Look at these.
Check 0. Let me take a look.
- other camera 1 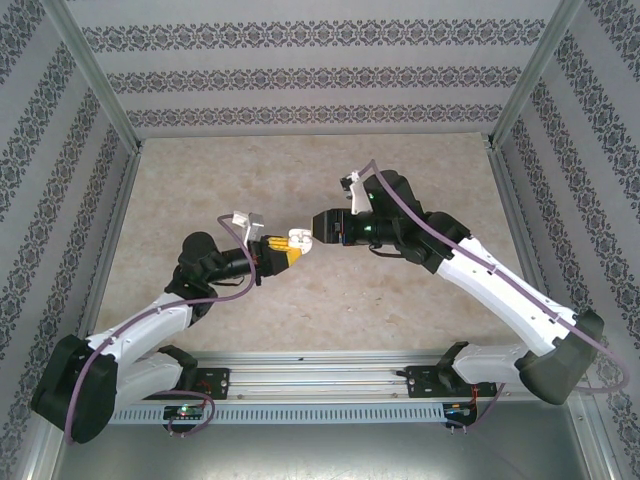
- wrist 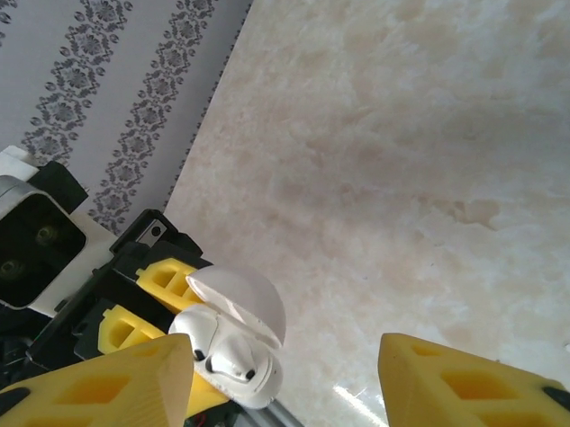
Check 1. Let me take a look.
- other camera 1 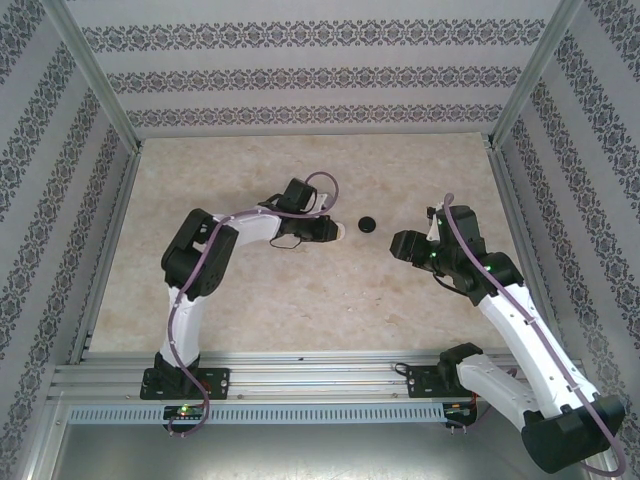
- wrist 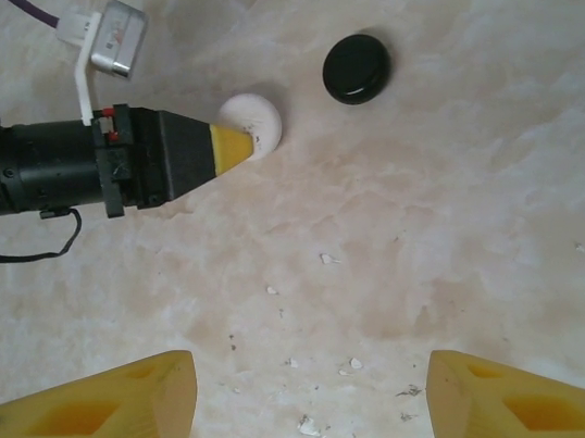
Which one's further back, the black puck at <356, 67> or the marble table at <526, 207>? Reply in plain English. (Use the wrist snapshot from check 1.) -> When the black puck at <356, 67> and the marble table at <526, 207> are compared by camera distance, the farther is the black puck.
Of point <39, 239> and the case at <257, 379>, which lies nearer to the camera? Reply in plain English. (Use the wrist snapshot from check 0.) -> Checking point <39, 239> against the case at <257, 379>, the one with less depth is the case at <257, 379>.
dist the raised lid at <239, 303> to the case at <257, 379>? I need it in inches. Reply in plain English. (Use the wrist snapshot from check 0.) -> The distance from the raised lid at <239, 303> to the case at <257, 379> is 1.0 inches.
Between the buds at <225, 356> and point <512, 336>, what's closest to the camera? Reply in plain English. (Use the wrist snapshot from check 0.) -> In the comparison between the buds at <225, 356> and point <512, 336>, the closer to the camera is the buds at <225, 356>.
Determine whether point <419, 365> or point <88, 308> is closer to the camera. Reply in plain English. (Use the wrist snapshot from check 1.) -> Comparing point <419, 365> with point <88, 308>, the nearer to the camera is point <419, 365>.
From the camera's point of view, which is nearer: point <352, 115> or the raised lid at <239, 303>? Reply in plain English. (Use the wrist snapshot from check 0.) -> Between point <352, 115> and the raised lid at <239, 303>, the lens is nearest to the raised lid at <239, 303>.
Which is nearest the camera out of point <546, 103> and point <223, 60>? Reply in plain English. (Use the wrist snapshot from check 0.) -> When point <546, 103> and point <223, 60> are compared by distance to the camera, the closer is point <546, 103>.
